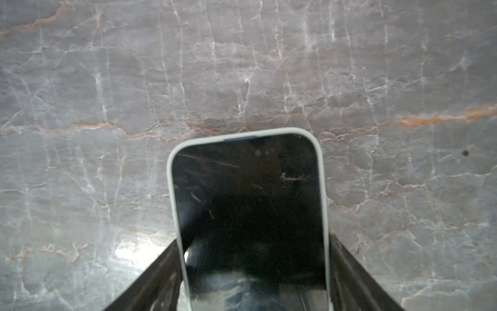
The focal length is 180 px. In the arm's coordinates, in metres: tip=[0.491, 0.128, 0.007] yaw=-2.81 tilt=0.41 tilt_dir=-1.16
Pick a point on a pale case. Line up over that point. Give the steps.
Pale case: at (250, 205)
Where the gripper would land: (253, 249)
Error right in the image ≈ -0.002 m
Error up in the image ≈ 0.026 m
Image right, in the arm's axes = (cos(yaw), sin(yaw)) = (cos(-2.81), sin(-2.81)) = (-0.946, -0.326)
Image up, in the arm's axes = (-sin(yaw), cos(yaw)) = (0.326, -0.946)
Move = error right · image right + error up · image up = -0.002 · (-0.946, -0.326) + 0.026 · (0.326, -0.946) = (0.010, -0.024) m
New position = tip + move = (0.491, 0.128) + (0.010, -0.024) = (0.501, 0.104) m
Length of the move = √(0.010² + (-0.024)²) = 0.026 m
Lined up before the move (within 0.02 m)? 0.026 ≥ 0.02, so no
